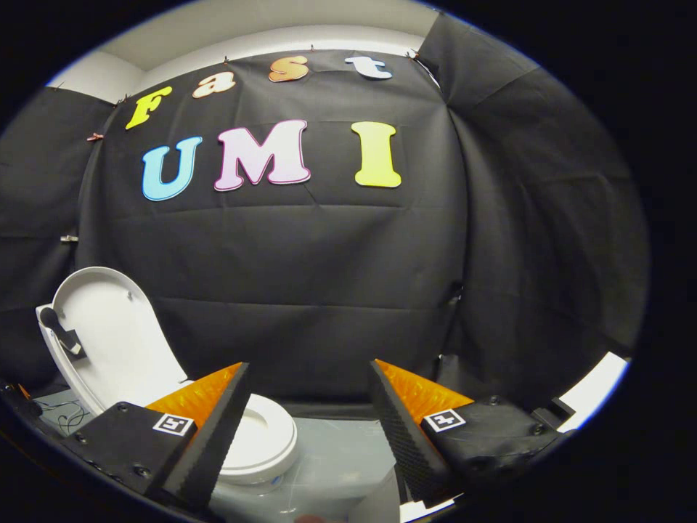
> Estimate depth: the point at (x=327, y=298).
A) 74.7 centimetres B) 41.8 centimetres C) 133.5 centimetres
A
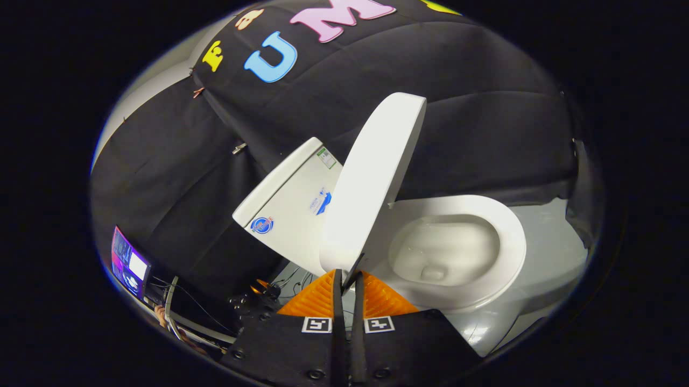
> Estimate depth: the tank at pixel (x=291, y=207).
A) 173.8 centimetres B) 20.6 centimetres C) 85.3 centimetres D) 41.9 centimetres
D
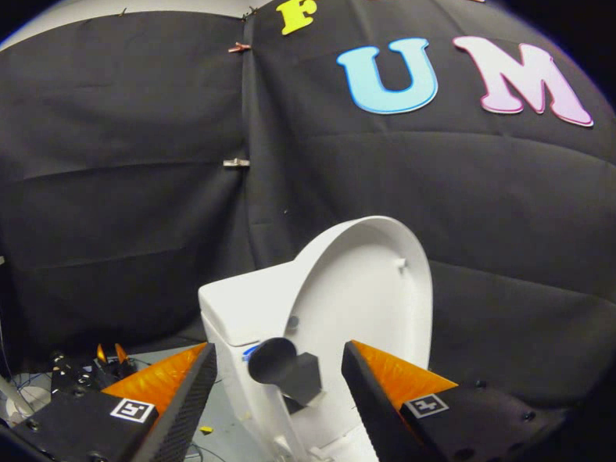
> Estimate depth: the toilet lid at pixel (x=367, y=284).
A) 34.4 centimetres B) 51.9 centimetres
A
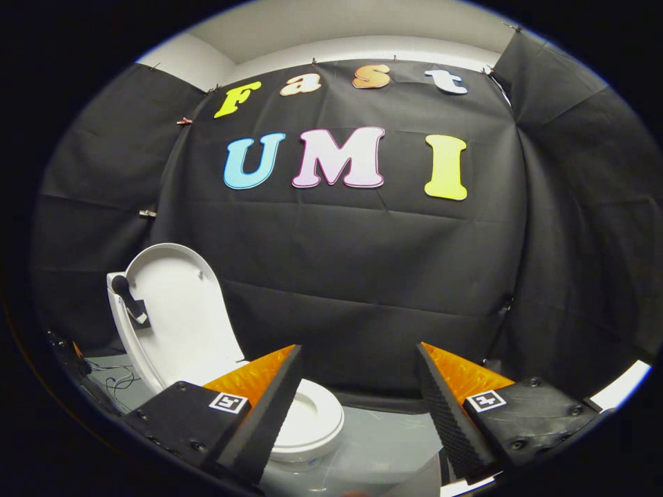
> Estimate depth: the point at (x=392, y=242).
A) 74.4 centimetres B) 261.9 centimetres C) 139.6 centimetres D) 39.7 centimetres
A
